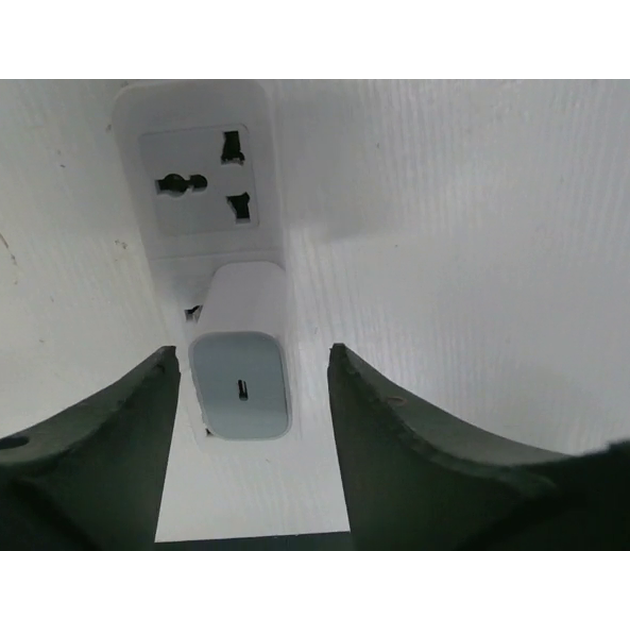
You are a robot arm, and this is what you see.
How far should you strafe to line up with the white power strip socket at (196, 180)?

left 0.016 m

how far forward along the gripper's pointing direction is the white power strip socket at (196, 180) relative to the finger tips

about 0.042 m

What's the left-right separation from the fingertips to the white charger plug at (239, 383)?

left 0.002 m

